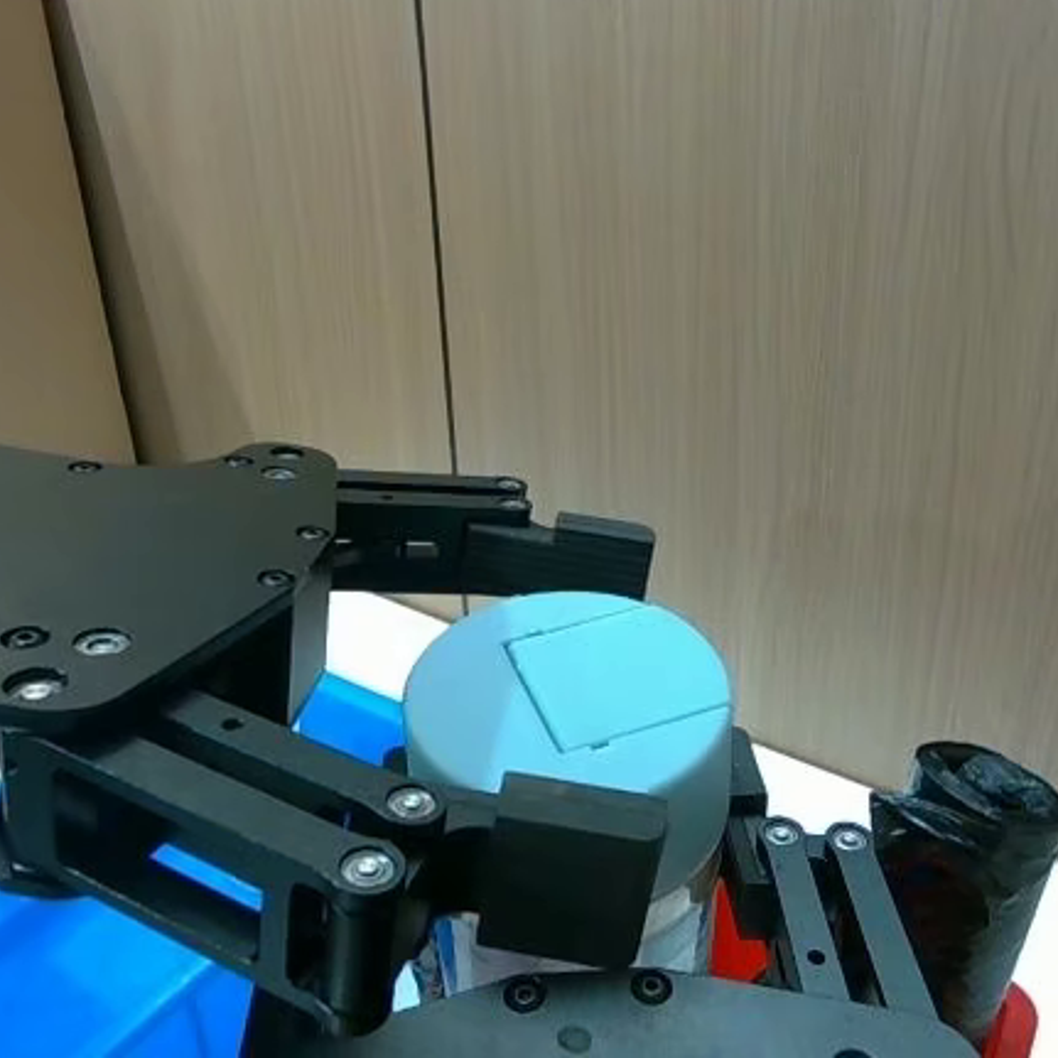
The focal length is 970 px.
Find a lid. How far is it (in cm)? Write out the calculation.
Pixel: (580, 688)
Endpoints: (434, 643), (727, 781)
Apparent size = √((727 − 434)² + (781 − 643)²) = 324 px
True size ≈ 4.3 cm
Distance from the camera = focal length × true size / apparent size = 970 × 4.3 / 324 = 12.9 cm
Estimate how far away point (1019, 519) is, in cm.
44.4
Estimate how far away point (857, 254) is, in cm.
45.3
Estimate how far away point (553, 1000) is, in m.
0.104
